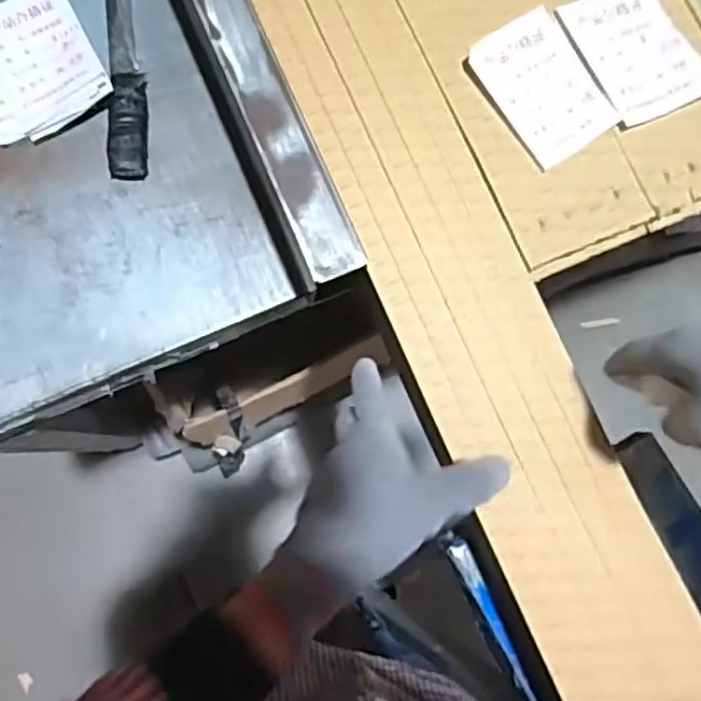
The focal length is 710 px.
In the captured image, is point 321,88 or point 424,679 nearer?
point 321,88

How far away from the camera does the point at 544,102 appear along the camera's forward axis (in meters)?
0.52

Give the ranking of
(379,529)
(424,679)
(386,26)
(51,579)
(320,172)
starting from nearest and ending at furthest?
(379,529) → (320,172) → (386,26) → (424,679) → (51,579)

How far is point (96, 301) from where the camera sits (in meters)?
0.52

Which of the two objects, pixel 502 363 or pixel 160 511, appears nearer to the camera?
pixel 502 363

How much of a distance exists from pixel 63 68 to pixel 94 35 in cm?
3.9

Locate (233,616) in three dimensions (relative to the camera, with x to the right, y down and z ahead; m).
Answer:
(-0.059, 0.132, 0.353)

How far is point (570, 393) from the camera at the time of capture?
49.4 cm

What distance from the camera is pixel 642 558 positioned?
484 mm

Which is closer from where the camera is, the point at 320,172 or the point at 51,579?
the point at 320,172

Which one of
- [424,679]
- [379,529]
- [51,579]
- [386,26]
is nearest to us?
[379,529]

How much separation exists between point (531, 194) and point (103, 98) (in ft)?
1.08

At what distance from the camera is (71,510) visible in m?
1.27

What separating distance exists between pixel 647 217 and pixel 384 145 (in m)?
0.19

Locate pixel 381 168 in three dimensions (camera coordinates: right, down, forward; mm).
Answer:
(21, -129, 498)

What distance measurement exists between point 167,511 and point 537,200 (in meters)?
1.05

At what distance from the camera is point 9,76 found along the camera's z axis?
0.52m

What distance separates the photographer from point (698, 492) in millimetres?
1483

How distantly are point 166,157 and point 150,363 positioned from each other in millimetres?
163

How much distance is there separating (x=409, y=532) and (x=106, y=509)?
40.57 inches

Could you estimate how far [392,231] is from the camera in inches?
19.44

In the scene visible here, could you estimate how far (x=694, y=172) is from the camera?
1.739 ft

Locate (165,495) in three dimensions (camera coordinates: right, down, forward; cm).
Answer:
(-35.9, 28.0, 134.6)
